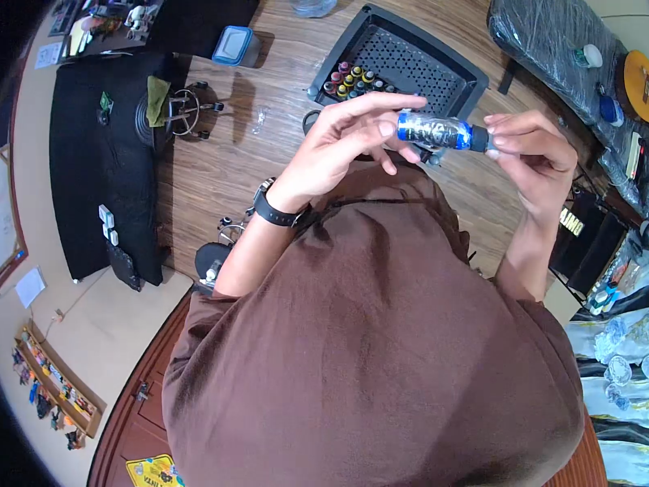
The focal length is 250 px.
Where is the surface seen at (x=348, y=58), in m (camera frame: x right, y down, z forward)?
(0.045, -0.466, 0.502)

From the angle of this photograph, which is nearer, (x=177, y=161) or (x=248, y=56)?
(x=248, y=56)

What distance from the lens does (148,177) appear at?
1336mm

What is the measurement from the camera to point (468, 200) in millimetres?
1296

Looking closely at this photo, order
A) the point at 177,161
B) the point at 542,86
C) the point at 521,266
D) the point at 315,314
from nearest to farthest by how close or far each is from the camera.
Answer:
the point at 315,314
the point at 521,266
the point at 542,86
the point at 177,161

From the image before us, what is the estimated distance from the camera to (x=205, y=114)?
4.011ft

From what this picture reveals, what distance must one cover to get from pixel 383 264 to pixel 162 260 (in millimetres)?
2071

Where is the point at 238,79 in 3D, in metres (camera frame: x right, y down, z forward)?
(-0.517, -0.906, 1.127)

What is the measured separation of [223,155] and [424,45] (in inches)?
48.92

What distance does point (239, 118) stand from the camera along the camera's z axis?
126.2 centimetres

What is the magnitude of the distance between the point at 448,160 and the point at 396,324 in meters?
1.329

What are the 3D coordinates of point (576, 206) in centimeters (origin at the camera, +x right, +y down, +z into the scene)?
(172.1, -25.7, 104.6)

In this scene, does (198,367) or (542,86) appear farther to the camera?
(542,86)

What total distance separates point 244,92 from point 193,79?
37.6 centimetres

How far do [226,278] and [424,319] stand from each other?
0.255 metres

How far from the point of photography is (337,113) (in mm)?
202

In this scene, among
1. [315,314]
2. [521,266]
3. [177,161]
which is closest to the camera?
[315,314]

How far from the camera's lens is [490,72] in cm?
92.7

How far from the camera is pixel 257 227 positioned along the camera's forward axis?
29.2 cm

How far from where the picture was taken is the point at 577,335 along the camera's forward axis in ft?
3.244

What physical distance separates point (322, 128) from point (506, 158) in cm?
16.9

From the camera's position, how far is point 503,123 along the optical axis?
6.16 inches

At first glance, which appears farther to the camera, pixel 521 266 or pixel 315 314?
pixel 521 266
